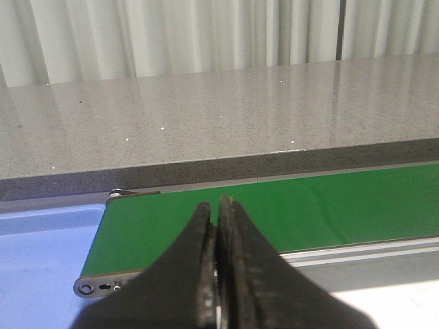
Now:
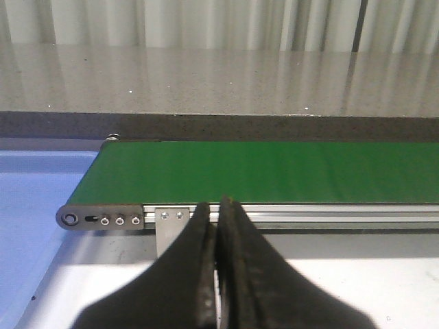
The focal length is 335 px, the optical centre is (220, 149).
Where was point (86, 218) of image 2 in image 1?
[100, 287]
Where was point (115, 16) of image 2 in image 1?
[104, 52]
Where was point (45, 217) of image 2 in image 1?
[62, 278]
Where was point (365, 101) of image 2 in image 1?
[347, 126]
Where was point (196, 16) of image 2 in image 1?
[182, 42]
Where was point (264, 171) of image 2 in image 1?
[257, 217]
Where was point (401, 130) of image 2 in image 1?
[382, 155]
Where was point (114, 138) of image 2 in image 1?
[117, 194]
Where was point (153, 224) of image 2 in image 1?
hidden
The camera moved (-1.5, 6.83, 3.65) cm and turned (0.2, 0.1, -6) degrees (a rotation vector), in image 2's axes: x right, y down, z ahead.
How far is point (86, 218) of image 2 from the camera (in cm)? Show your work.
In image 1: (100, 287)
Lens distortion: small
Corrected for the turn = (100, 287) rotated by (-0.2, -0.1, 6) degrees = (85, 275)
Disparity in y = 275 - 218 = 57 px
Pixels from centre = 275 - 149 = 126 px
Depth = (focal length * move down - pixels from centre * move ahead) / disparity = (335 * 6.83 - 126 * 3.65) / 57 = (2288.05 - 459.9) / 57 = 1828.15 / 57 = 32.1 cm
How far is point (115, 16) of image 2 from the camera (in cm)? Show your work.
In image 1: (104, 52)
Lens distortion: small
Corrected for the turn = (104, 52) rotated by (-0.2, -0.1, 6) degrees = (114, 42)
Disparity in y = 42 - 16 = 26 px
Pixels from centre = 42 - 149 = -107 px
Depth = (focal length * move down - pixels from centre * move ahead) / disparity = (335 * 6.83 - (-107) * 3.65) / 26 = (2288.05 - (-390.55)) / 26 = 2678.6 / 26 = 103.0 cm
